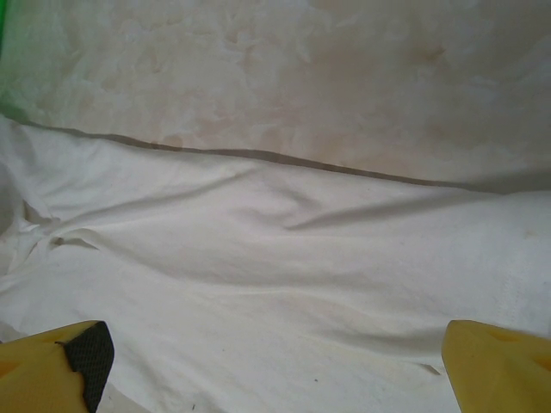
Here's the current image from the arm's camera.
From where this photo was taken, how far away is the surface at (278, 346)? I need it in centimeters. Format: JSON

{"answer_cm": 24.1}

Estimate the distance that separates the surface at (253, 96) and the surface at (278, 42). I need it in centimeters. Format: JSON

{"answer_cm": 4.3}

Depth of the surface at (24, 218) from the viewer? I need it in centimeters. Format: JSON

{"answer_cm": 41.4}

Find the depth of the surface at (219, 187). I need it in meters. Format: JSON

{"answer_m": 0.270}

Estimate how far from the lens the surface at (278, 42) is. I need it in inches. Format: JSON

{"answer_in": 9.9}

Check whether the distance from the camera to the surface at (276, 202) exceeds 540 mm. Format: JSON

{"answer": false}

